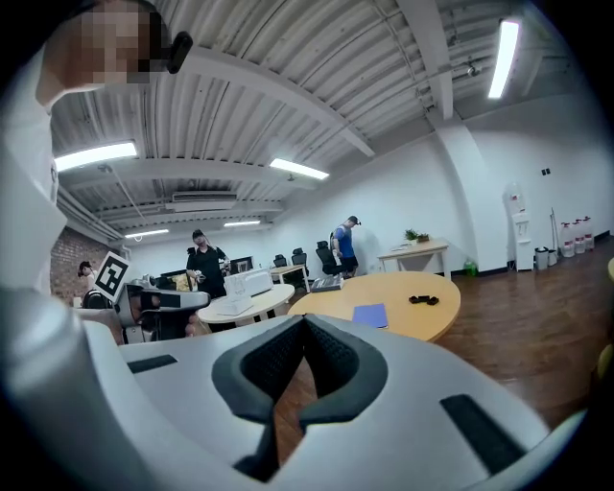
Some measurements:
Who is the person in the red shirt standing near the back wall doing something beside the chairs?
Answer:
The person standing by the chairs near the wall is wearing a blue shirt, not a red one.
Identify the one closer to the camera: the spot at (384,188) or the blue book near (369,315). Format: JSON
Answer:
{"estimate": "blue book near (369,315)"}
i need the depth for the spot at (426,327)
[cm] Format: JSON
Answer:
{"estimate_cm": 38}
Estimate the camera's range to the spot at (207,209). [cm] Format: JSON
Answer:
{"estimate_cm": 321}
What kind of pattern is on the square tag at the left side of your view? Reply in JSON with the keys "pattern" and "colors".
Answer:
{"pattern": "blocky square marker, like a fiducial tag", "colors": ["black", "white"]}
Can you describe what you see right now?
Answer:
I see a large white-walled room with a dark wood floor, a few tables and office chairs, and several people, viewed past the black-tipped jaws of a gripper.
